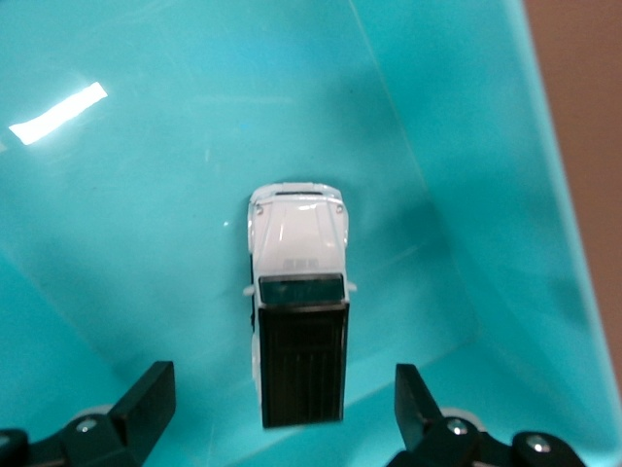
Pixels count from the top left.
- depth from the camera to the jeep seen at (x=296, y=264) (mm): 184
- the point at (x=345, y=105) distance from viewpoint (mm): 200
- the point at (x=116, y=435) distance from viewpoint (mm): 103
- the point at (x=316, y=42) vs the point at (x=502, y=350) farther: point at (x=502, y=350)
